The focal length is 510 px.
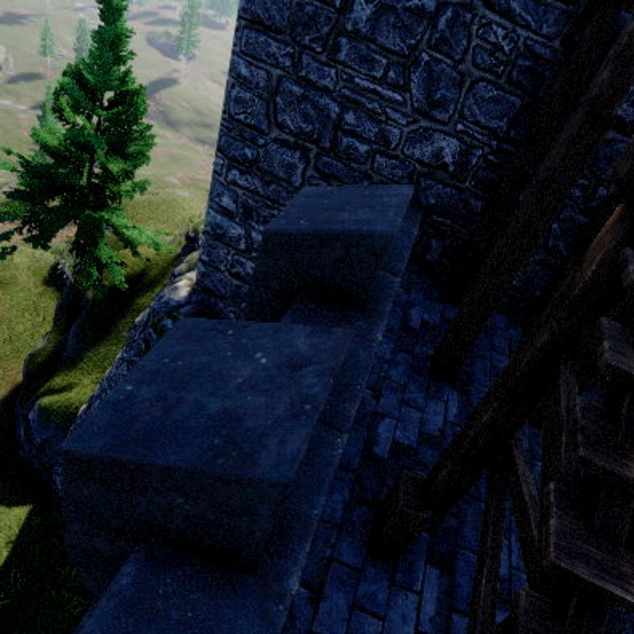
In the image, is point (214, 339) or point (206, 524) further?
point (214, 339)

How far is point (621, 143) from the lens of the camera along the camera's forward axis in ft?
22.2

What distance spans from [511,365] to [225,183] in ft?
23.5

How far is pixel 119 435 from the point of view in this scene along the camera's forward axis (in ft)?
9.27

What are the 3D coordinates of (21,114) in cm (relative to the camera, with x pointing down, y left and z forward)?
(-2791, 4086, 7566)

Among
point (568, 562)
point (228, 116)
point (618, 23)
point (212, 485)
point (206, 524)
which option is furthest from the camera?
point (228, 116)

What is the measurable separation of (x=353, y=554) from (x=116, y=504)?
89.5 inches

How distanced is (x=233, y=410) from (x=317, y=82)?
6.45m

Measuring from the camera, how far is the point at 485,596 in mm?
2686

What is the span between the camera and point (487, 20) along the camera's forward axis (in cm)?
671

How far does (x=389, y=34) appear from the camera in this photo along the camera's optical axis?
7.23 m

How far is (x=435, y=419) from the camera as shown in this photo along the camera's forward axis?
5997mm

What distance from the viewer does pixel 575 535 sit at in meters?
1.64

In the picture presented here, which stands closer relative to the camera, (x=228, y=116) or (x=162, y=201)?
(x=228, y=116)

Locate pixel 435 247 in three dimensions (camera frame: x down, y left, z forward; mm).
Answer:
(-1126, -1978, 8462)

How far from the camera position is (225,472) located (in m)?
2.54

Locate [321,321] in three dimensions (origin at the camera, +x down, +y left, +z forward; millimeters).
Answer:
(58, -57, 5100)

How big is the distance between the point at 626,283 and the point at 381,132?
21.2 feet

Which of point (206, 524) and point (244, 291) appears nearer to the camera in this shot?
point (206, 524)

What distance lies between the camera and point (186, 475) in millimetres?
2619

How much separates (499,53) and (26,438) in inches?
603

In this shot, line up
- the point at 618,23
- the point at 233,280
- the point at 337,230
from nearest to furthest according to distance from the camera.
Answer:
the point at 337,230, the point at 618,23, the point at 233,280

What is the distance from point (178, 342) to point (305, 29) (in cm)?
594
